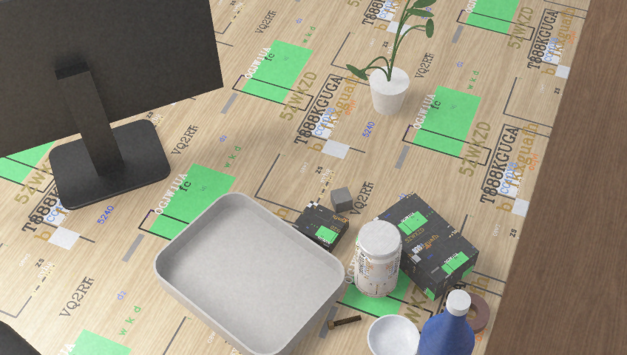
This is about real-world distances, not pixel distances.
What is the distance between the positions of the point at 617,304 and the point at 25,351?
1.767 metres

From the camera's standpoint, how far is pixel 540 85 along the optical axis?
1.575 m

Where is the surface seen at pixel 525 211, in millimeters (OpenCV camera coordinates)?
(403, 64, 1379)

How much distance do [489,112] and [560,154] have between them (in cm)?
95.5

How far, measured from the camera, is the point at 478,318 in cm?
122.7

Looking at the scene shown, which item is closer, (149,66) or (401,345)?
(401,345)

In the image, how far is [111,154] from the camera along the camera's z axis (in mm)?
1406

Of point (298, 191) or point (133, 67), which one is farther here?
point (298, 191)

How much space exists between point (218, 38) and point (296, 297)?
2.302ft

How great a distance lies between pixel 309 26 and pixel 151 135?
1.543 feet

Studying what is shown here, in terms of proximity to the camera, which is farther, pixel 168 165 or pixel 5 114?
pixel 168 165

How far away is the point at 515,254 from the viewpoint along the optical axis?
7.070 feet

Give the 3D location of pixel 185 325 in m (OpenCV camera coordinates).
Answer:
(-0.220, 0.255, 1.252)

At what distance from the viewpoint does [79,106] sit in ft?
4.212

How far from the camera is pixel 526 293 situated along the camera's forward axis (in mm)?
2076

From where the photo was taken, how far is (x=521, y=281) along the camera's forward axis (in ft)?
6.888

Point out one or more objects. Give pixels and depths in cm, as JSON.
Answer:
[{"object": "bowl", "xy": [393, 336], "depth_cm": 122.7}, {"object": "jar", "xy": [377, 258], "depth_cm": 116.7}]

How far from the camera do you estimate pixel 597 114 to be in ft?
8.132
